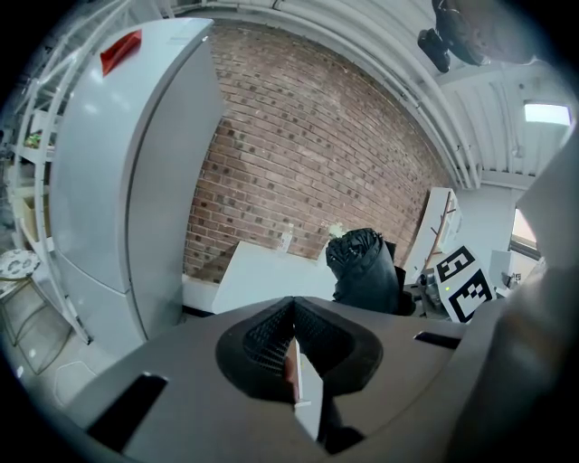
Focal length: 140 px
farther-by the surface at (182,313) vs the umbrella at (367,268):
66 cm
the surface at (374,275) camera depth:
15 cm
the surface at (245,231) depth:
86 cm
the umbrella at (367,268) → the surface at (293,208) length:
77 cm
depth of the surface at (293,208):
90 cm
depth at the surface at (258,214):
85 cm
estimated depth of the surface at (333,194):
94 cm
